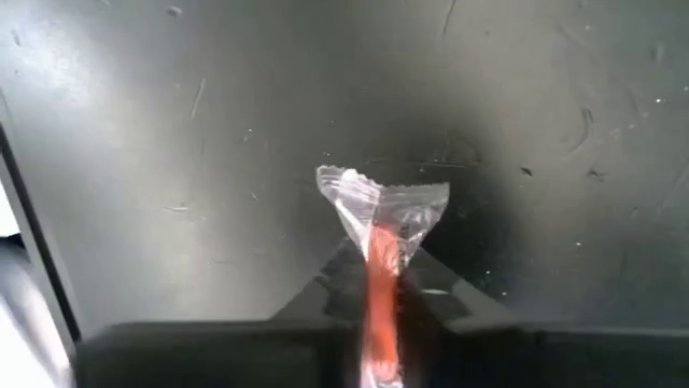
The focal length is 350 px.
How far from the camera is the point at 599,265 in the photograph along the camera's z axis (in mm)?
90

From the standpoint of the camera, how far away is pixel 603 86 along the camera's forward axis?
85mm

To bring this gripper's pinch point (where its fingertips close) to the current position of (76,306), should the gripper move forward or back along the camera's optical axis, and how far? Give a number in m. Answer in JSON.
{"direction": "forward", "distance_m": 0.031}

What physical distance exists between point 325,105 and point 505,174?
0.177ft

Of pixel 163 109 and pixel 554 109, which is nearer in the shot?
pixel 554 109

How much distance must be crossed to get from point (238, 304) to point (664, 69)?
0.14 meters

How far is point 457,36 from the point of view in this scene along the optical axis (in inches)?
3.61

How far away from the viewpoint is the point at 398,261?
0.09 m

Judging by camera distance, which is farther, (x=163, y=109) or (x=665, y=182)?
(x=163, y=109)

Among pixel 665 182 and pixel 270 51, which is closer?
pixel 665 182

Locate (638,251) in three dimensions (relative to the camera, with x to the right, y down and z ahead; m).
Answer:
(0.074, 0.015, 0.087)

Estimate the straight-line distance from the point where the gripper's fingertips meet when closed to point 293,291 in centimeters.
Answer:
3.1

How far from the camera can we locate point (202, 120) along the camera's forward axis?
11.5 cm

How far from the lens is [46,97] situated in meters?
0.13

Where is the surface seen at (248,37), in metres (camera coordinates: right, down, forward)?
(-0.029, -0.048, 0.107)

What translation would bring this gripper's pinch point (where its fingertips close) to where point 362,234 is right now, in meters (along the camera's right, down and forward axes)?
(-0.006, -0.007, -0.015)

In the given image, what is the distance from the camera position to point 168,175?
0.12m

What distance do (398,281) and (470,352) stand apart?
0.105 feet

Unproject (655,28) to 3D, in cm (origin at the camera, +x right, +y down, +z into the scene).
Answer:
(7.2, -3.8, 8.1)

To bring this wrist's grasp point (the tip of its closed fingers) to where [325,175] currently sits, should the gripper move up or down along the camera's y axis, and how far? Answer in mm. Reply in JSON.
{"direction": "up", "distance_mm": 24}

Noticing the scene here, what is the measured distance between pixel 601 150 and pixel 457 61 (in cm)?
4.2

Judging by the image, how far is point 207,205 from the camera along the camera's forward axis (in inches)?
4.66

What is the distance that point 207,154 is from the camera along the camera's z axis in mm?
116

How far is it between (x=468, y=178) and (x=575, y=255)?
0.03 metres

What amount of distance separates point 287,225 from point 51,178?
0.10 metres
